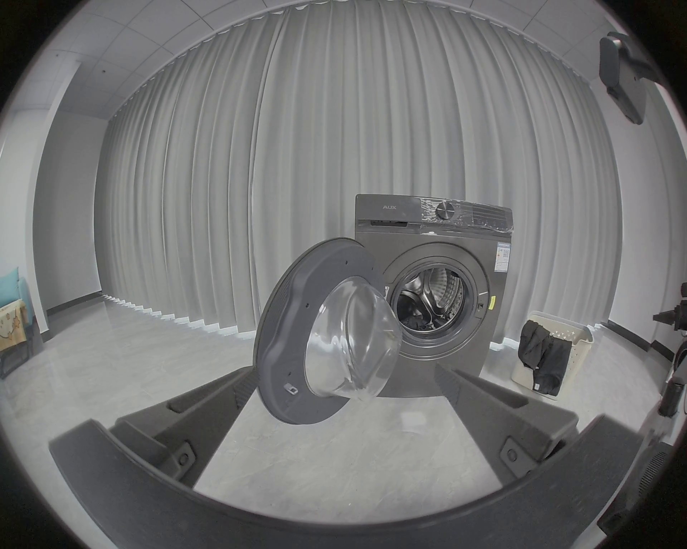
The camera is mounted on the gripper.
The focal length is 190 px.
The open door @ (322, 335) is how far from the camera, in inches?
Answer: 12.8 in
what is distance of the machine @ (436, 286) to the camera
In inches, please.
Answer: 35.9 in
What's the length of the vector from the machine @ (436, 286) to the open door @ (322, 335), in inches?
Answer: 31.2 in
For this image, determine the depth of the spot at (296, 157). In inches, please.
Answer: 36.7 in
